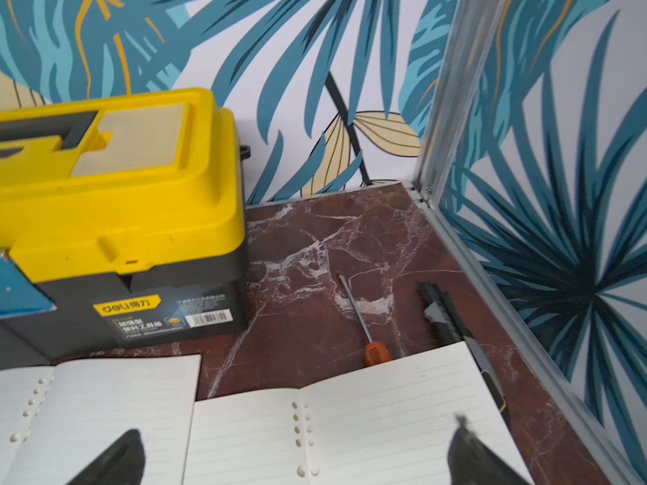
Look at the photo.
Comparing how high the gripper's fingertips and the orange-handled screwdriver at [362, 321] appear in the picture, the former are lower.
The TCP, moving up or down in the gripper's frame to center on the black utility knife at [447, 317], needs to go 9.3 cm down.
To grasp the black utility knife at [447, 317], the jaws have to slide right.
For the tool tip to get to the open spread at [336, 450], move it 3.3 cm to the right, 14.3 cm down and 9.8 cm forward.
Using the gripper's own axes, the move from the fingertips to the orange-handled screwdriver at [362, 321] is 6.9 cm to the right, 10.0 cm down and 20.1 cm forward.
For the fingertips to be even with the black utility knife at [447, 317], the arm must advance 19.9 cm.
